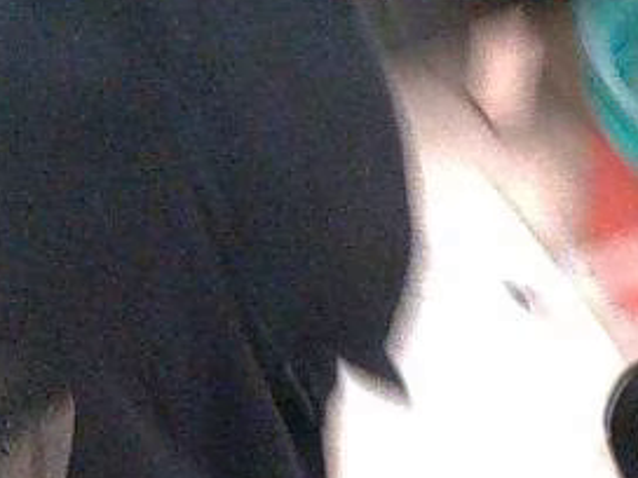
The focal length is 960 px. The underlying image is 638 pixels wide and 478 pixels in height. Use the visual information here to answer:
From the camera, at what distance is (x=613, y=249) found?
0.944 meters

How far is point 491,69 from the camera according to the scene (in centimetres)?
85.3

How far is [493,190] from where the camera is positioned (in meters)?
1.071

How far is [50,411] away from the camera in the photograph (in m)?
0.087

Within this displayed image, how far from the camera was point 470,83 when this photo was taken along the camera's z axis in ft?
2.811

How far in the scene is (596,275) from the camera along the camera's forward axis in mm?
983

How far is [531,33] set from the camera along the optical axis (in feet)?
2.787

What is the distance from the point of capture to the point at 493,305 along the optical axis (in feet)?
3.200

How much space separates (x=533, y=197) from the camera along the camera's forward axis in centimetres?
105.8
